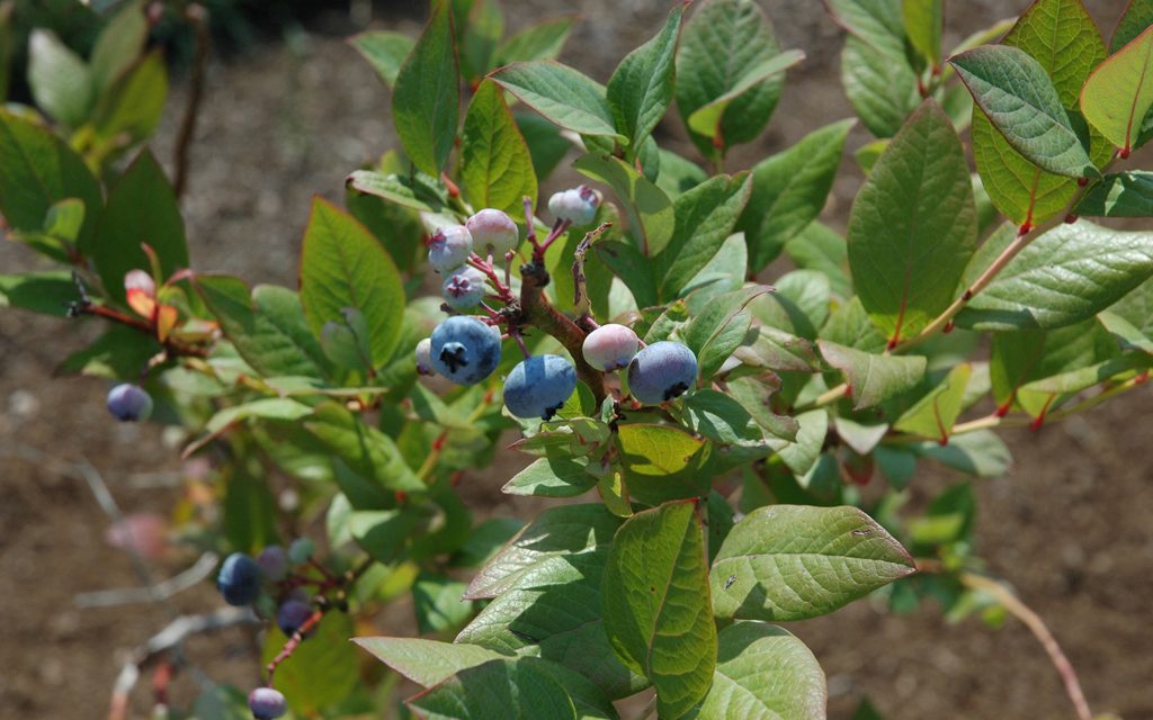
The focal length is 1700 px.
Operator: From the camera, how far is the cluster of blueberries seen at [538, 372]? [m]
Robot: 0.296 m
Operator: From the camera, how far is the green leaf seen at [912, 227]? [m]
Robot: 0.360 m
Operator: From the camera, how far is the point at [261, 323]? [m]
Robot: 0.409 m
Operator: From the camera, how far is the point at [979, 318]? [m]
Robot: 0.367 m
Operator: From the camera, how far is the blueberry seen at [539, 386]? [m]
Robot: 0.296 m
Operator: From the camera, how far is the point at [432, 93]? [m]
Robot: 0.365 m
